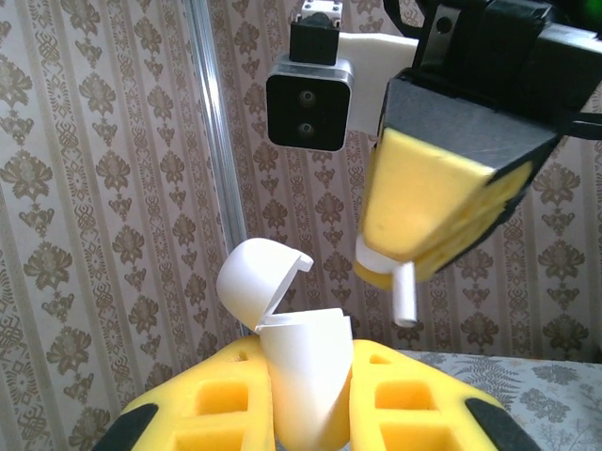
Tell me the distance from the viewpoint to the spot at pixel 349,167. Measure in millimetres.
From the lens, the spot at pixel 349,167 is about 775 millimetres away.
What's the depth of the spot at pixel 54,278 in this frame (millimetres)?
The z-distance from the camera to the spot at pixel 54,278 is 551 millimetres.
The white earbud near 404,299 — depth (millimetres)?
The range from the camera to the white earbud near 404,299 is 106 millimetres.
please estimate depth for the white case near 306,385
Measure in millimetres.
Measured from the camera, the white case near 306,385 is 78 millimetres away.
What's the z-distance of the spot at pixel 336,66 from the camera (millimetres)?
The spot at pixel 336,66 has a depth from the camera of 174 millimetres.
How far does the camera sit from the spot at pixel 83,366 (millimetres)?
Seen from the camera, the spot at pixel 83,366 lies at a depth of 579 millimetres.
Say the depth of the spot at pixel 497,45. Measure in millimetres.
Relative to the camera, the spot at pixel 497,45 sits at a depth of 131 millimetres.
